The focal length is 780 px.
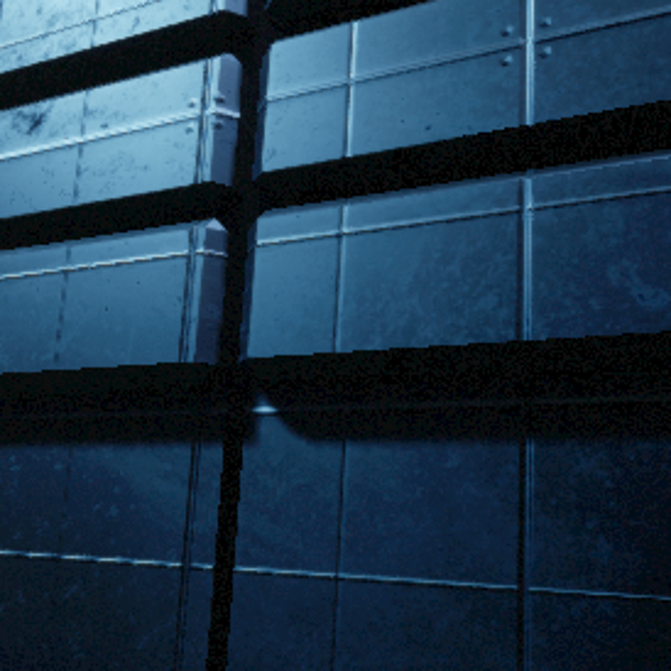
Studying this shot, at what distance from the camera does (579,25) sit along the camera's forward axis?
361 cm

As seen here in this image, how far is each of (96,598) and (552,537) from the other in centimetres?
213

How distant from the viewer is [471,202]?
3498 mm

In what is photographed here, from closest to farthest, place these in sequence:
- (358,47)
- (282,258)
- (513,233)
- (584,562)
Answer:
(584,562) → (513,233) → (282,258) → (358,47)

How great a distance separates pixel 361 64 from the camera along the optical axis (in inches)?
153

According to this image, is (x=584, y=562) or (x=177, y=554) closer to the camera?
(x=584, y=562)

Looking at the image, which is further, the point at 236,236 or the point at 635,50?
the point at 236,236

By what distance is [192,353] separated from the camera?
3.67m

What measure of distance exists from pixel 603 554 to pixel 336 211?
1812mm

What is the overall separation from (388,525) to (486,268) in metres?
1.13

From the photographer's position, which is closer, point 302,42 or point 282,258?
point 282,258

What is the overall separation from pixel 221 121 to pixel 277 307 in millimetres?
1094

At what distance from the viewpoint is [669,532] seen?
120 inches

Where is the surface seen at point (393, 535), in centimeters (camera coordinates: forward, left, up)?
(333, -23, -86)

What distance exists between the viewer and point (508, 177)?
11.6 ft

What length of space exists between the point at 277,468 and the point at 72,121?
7.56 ft

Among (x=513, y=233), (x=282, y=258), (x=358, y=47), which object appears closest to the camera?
(x=513, y=233)

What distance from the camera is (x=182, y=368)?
3687 millimetres

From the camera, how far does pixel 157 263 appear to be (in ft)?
12.8

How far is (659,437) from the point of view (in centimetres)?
318

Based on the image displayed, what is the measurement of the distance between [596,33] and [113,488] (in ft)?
9.51

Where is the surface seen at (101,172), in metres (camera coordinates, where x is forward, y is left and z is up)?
(4.19, 1.26, 0.86)

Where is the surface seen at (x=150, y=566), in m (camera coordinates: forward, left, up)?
(3.60, 0.90, -1.12)
